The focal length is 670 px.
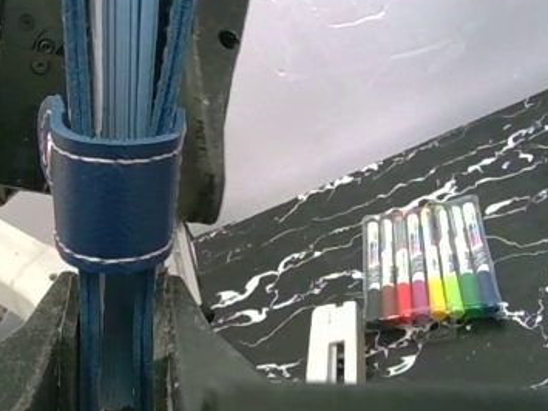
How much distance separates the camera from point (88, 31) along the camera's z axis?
10.2 centimetres

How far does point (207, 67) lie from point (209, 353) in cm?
13.8

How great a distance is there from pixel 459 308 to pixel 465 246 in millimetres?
77

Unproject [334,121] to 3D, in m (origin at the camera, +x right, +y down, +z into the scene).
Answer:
(0.065, -0.096, 0.788)

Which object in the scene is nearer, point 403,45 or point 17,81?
point 17,81

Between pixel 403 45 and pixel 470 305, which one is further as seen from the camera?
pixel 403 45

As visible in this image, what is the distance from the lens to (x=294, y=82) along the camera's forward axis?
0.753 m

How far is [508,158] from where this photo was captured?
700mm

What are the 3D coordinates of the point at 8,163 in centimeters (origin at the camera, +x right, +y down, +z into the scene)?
(-9.4, -1.5, 22.6)

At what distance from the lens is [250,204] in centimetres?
81.4

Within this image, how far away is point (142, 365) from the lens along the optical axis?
12.2 cm

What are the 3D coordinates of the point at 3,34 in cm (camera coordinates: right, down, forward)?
(-9.1, -5.8, 21.4)

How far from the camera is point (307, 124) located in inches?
30.84

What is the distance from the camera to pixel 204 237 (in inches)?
30.14

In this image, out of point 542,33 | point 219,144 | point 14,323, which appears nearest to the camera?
point 219,144

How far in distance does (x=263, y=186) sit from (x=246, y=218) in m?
0.045

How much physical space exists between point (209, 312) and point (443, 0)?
413 mm

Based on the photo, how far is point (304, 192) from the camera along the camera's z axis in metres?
0.788

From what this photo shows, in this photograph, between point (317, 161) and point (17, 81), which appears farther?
point (317, 161)

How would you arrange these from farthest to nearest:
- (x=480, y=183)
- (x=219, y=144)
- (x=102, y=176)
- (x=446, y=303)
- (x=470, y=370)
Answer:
(x=480, y=183) > (x=446, y=303) > (x=470, y=370) > (x=219, y=144) > (x=102, y=176)

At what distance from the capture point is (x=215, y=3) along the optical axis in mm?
232

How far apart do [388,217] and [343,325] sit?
0.158 meters

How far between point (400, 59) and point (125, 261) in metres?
0.698
